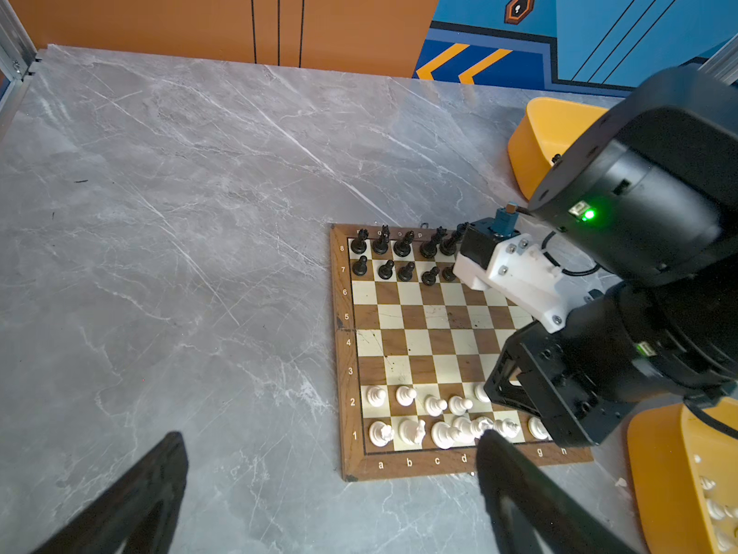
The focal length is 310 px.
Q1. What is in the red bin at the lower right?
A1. The bin is yellow; it has white pieces in it.

Q2. Is point [393, 195] nearer than 64 centimeters to the camera or not?
A2. yes

Q3. Is the distance from the camera to the board located at [345, 335] greater than the distance to point [172, 496]?
A3. yes

Q4. So how far away from us is point [521, 62] in this picture, in cm?
A4. ~59.4 centimeters

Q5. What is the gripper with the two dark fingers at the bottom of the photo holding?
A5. It doesn't appear to be holding anything, as its two fingers are apart.

Q6. Quick one: depth of point [163, 105], in cm?
A6. ~39.3 centimeters

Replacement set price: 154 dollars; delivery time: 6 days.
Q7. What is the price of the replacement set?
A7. The replacement set costs 154 dollars.

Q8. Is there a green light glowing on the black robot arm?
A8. Yes, a green light is glowing on the arm.

